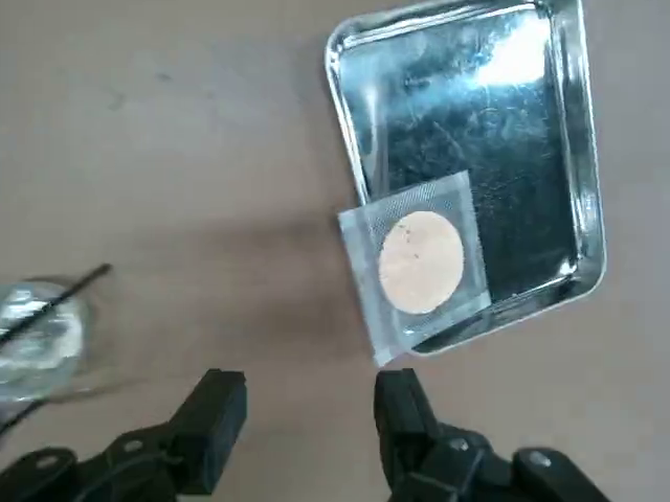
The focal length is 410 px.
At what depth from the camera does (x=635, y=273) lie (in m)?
0.40

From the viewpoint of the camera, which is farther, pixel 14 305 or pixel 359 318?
pixel 359 318

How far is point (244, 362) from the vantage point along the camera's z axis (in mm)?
330

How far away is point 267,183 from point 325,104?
7.3 cm

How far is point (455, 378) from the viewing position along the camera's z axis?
1.242 feet

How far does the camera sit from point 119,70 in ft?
0.88

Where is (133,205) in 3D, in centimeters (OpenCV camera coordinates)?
(-14.6, -3.6, 28.8)

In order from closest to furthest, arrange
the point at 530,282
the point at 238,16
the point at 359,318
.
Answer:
the point at 238,16 < the point at 359,318 < the point at 530,282

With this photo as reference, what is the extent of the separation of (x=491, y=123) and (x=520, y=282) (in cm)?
14.5

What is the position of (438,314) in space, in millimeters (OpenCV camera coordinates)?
(85, 50, 344)

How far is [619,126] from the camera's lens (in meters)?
0.36

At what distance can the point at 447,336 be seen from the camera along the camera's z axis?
1.154 ft

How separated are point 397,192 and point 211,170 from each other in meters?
0.14

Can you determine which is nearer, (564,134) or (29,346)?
(29,346)

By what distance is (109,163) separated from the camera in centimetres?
27.9

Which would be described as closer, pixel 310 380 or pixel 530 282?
pixel 310 380

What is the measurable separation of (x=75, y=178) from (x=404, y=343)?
0.27 meters

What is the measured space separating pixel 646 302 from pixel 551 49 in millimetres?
271

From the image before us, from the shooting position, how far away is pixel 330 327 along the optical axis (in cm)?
34.0

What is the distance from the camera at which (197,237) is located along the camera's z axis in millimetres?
302

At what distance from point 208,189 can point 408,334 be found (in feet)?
0.64

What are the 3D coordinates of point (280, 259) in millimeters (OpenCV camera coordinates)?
(-46, 4, 319)

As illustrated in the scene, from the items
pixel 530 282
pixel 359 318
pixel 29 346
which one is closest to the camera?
pixel 29 346
